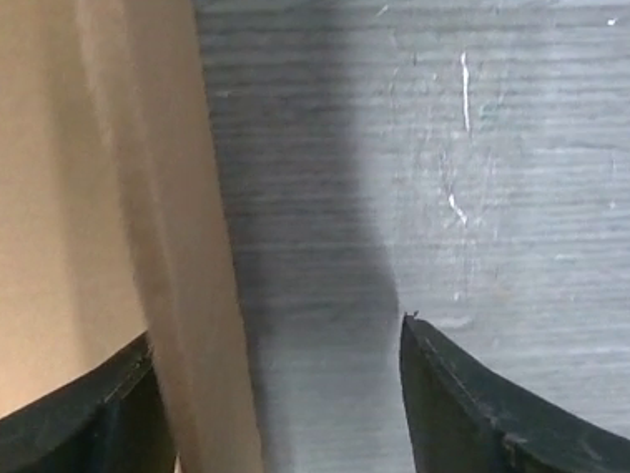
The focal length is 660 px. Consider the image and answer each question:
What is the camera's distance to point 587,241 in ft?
0.519

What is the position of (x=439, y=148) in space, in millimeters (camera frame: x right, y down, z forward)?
(28, -20, 149)

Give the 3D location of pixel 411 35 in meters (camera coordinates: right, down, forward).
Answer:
(0.020, -0.043, 0.140)

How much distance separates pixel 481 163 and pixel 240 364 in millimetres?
72

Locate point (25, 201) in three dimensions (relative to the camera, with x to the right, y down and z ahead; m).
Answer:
(-0.065, -0.008, 0.145)

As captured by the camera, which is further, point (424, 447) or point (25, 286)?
point (25, 286)

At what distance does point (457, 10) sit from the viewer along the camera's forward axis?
0.139 metres

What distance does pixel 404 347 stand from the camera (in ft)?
0.480

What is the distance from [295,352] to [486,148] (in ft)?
0.220

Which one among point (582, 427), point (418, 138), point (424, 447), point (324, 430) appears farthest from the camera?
point (324, 430)

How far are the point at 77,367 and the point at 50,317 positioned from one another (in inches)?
0.58

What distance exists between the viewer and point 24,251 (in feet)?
0.489

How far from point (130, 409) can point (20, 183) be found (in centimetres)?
6.8

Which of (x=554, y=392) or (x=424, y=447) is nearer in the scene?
(x=424, y=447)

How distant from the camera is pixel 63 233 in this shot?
0.147 meters

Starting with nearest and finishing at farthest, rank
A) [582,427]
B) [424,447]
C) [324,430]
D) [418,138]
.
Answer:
[582,427]
[424,447]
[418,138]
[324,430]

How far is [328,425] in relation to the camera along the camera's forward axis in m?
0.171

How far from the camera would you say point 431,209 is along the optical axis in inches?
6.03

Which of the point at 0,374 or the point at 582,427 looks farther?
the point at 0,374

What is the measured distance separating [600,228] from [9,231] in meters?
0.139

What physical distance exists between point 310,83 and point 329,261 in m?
0.042

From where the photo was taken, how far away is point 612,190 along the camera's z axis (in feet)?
0.507

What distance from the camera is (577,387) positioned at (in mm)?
172
